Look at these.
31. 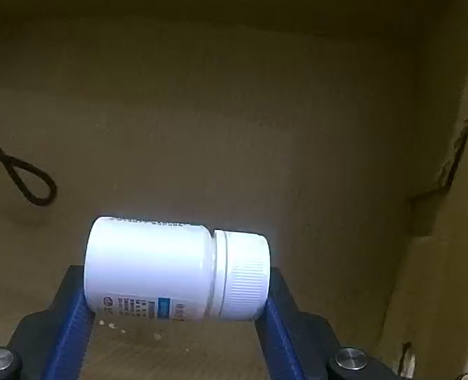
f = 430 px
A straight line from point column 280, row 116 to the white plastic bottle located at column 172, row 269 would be 135 mm long.
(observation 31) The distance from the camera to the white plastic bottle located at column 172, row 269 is 99 mm.
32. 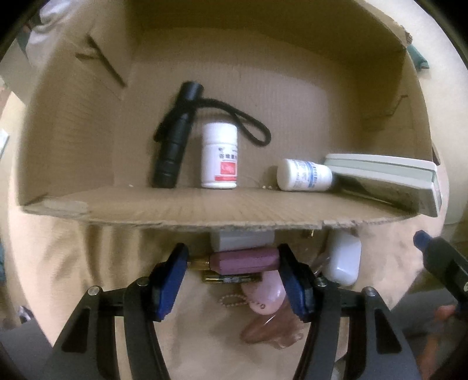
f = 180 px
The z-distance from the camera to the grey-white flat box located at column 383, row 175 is 92 mm.
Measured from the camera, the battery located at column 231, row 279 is 121 mm away.
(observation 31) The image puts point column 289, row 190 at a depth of 210 mm.
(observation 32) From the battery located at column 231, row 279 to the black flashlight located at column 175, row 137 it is 111 mm.
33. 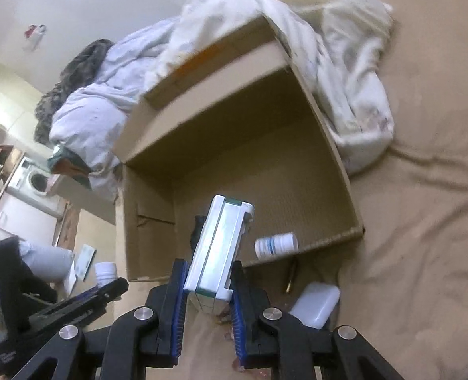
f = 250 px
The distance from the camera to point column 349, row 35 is 337 mm.
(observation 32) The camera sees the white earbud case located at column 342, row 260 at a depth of 133 mm.
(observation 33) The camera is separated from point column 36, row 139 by 942 mm.
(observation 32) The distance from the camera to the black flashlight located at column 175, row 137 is 122 mm.
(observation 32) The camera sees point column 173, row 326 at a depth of 114 mm.
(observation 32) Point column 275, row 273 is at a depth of 128 mm.
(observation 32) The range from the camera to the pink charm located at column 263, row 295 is 120 mm.
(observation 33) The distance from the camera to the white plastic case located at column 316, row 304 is 220 mm.
